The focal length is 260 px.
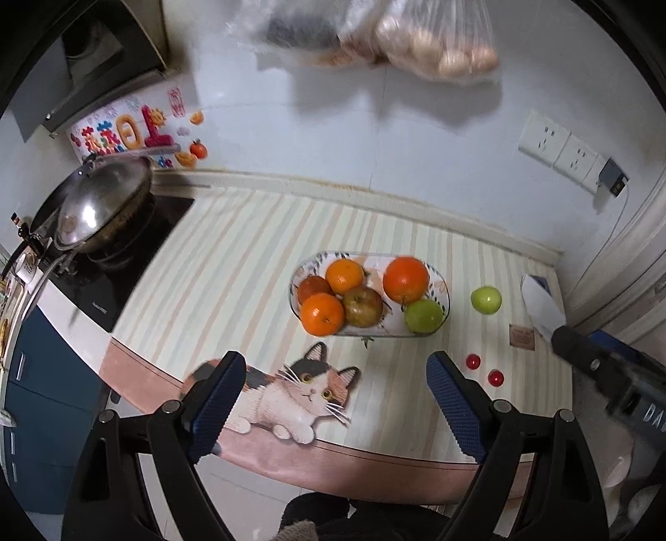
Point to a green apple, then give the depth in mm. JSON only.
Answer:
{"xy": [424, 316], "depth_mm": 365}

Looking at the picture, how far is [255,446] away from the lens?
0.305 m

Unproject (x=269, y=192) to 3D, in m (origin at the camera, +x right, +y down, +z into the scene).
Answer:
(-0.160, -0.218, 0.585)

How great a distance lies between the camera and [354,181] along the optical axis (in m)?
0.521

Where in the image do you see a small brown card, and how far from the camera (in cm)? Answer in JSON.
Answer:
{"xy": [522, 336], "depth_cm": 40.6}

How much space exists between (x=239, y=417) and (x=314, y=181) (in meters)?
0.494

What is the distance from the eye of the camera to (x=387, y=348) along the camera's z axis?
395mm

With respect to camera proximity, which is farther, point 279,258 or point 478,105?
point 279,258

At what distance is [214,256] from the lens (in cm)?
48.2

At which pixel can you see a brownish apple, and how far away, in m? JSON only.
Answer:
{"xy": [363, 307], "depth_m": 0.364}

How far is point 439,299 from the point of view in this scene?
0.424 meters

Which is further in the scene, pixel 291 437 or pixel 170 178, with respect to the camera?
pixel 170 178

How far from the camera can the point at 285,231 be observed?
1.706 ft

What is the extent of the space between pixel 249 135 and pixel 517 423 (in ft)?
1.977

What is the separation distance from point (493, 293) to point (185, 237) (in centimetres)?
65.3

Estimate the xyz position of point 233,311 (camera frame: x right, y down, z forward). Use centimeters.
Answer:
(-17.8, 5.1, 42.1)

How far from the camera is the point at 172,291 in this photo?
436 millimetres

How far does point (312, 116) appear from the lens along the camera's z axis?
1.340 ft

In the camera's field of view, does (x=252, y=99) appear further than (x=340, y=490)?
Yes

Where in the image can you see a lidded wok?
(99, 207)

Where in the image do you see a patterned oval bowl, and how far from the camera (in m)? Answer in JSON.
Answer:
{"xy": [442, 291], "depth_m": 0.427}

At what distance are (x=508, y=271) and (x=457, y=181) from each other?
0.237 meters
